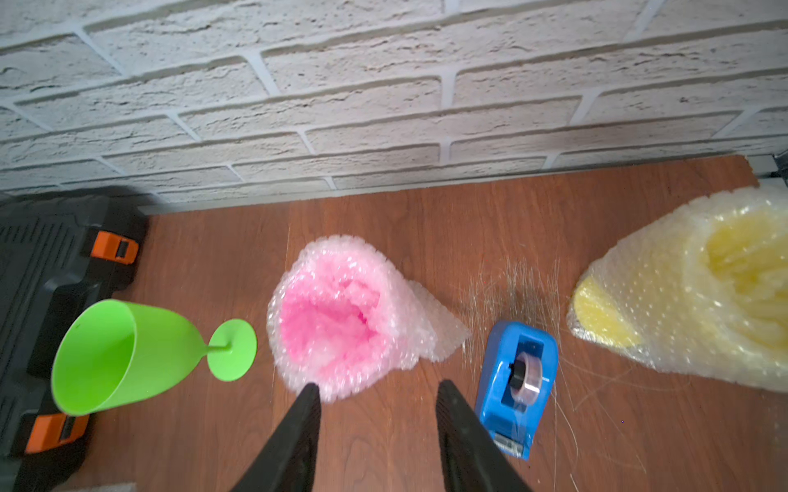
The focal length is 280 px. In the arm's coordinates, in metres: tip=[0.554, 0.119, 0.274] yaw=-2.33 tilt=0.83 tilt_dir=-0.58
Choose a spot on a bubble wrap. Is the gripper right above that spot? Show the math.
Bubble wrap: at (357, 322)
Where the gripper would land: (422, 363)
Gap right in the image ~ -0.039 m
Gap up in the image ~ 0.032 m
Image right, in the arm's axes = (cos(yaw), sin(yaw)) = (cos(-2.33), sin(-2.33)) = (-0.688, -0.725)
Image up, in the arm's axes = (-sin(yaw), cos(yaw)) = (0.725, -0.688)
Move = gap right * image right + gap up * image up = -0.039 * (-0.688, -0.725) + 0.032 * (0.725, -0.688) = (0.050, 0.006) m
Goal = tip + move = (0.554, 0.119) + (0.050, 0.006) = (0.604, 0.125) m
Length of the move = sqrt(0.050**2 + 0.006**2) = 0.050 m
Lined up (within 0.02 m)? 0.050 >= 0.02, so no
